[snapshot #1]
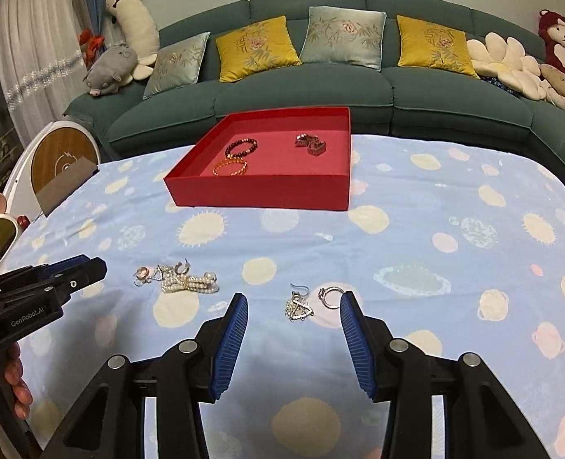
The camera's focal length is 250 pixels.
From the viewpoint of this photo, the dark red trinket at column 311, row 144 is 411mm away.
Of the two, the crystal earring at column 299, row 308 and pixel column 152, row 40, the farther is pixel column 152, row 40.
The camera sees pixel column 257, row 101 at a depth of 887mm.
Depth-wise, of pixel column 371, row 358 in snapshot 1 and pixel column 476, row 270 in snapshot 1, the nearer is pixel column 371, row 358 in snapshot 1.
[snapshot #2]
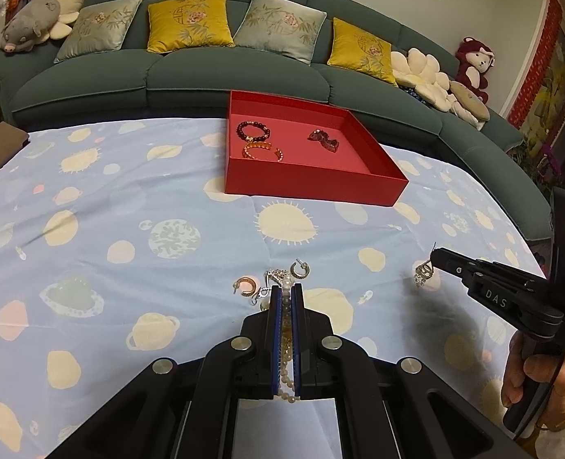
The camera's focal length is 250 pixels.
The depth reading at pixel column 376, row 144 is 383mm.
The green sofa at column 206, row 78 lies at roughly 753mm from the camera.
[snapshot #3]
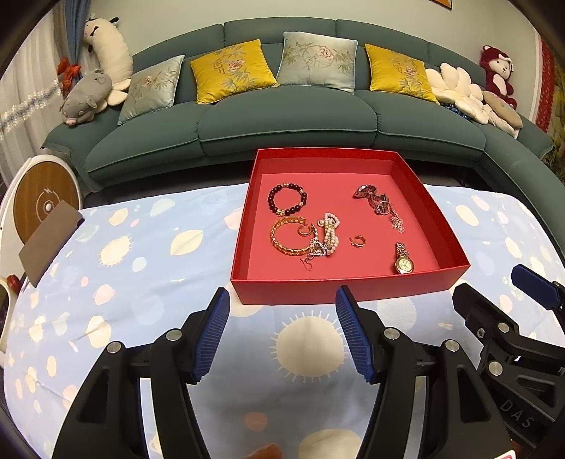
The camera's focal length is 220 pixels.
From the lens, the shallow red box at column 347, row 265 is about 238mm away.
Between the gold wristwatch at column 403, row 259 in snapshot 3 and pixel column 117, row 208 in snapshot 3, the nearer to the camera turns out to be the gold wristwatch at column 403, row 259 in snapshot 3.
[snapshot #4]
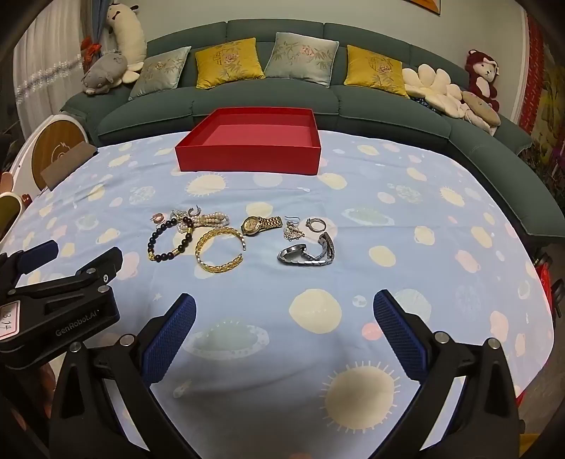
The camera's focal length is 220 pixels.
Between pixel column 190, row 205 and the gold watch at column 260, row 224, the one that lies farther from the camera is pixel column 190, row 205.
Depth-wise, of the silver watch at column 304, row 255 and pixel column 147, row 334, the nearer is pixel column 147, row 334.
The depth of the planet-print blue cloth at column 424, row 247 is 242mm.
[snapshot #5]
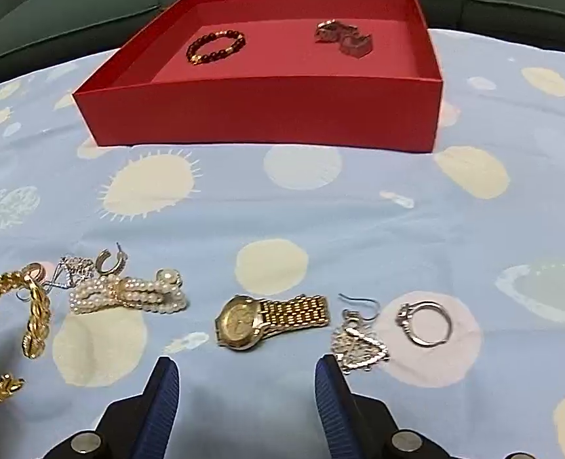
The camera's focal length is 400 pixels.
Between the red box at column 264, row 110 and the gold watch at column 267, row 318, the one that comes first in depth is the gold watch.
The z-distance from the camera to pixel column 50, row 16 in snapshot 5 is 889mm.
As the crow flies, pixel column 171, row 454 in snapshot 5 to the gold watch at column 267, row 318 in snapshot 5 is 68mm.
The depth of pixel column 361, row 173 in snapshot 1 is 337mm.
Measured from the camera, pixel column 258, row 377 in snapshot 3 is 162mm away.
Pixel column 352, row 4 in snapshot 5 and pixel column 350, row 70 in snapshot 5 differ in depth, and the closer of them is pixel column 350, row 70 in snapshot 5.
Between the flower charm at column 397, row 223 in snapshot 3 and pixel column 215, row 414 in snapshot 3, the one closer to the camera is pixel column 215, row 414 in snapshot 3.
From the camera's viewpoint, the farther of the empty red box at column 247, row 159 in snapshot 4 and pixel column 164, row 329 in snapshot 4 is the empty red box at column 247, row 159 in snapshot 4.
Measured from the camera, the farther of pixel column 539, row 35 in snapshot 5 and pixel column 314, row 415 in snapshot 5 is pixel column 539, row 35 in snapshot 5.
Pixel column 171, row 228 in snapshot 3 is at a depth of 292mm.
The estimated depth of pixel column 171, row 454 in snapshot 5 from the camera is 135mm.
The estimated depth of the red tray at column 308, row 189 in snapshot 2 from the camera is 300mm.
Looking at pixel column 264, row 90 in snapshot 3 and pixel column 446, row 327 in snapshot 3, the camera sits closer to pixel column 446, row 327 in snapshot 3.
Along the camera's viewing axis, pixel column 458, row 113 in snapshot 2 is 1372mm out.
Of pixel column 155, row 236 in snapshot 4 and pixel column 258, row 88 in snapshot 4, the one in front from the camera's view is pixel column 155, row 236 in snapshot 4.
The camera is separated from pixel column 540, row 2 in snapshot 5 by 651mm.
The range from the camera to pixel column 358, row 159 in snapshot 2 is 425mm.
